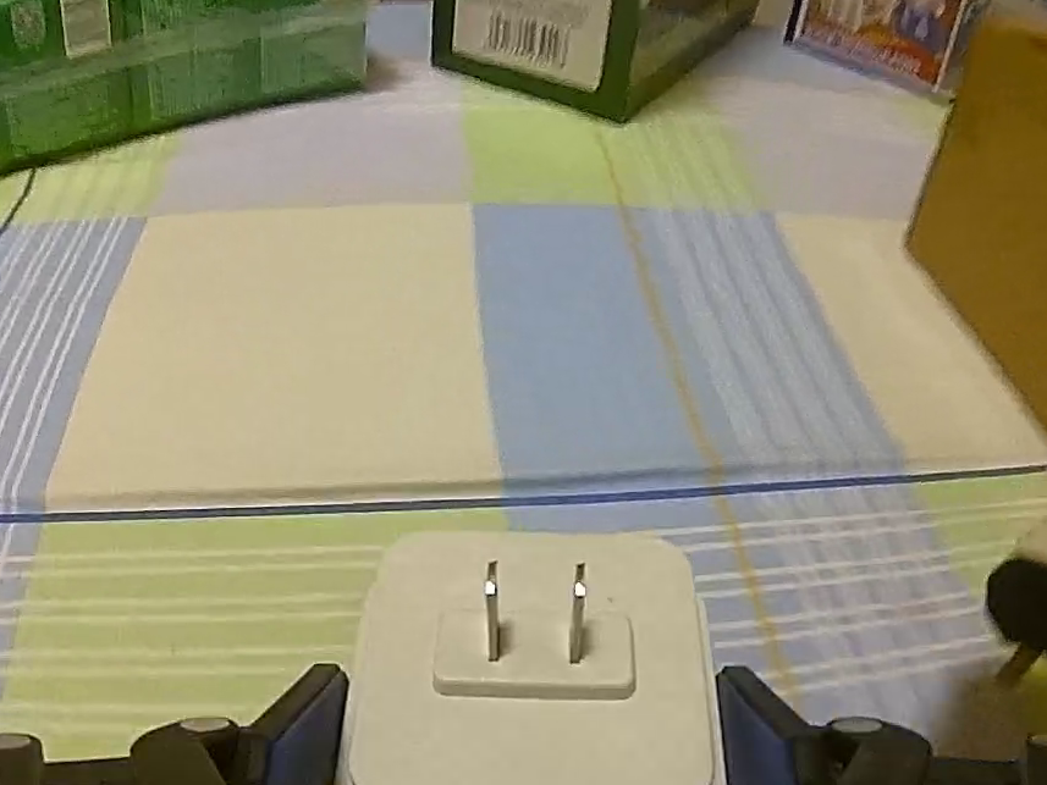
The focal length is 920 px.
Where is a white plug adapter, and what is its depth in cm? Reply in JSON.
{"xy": [534, 729], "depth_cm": 12.6}
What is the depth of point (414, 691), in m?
0.131
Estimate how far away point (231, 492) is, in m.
0.272
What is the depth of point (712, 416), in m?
0.319
